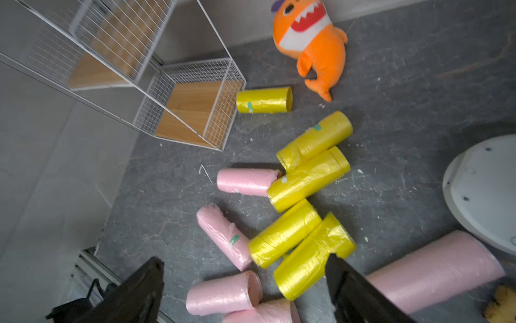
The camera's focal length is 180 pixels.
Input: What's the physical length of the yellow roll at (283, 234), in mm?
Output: Around 131 millimetres
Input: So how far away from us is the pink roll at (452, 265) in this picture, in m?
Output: Around 0.224 metres
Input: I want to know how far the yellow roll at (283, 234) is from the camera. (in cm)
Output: Around 30.3 centimetres
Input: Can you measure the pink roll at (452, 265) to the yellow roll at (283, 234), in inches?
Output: Around 8.2 inches
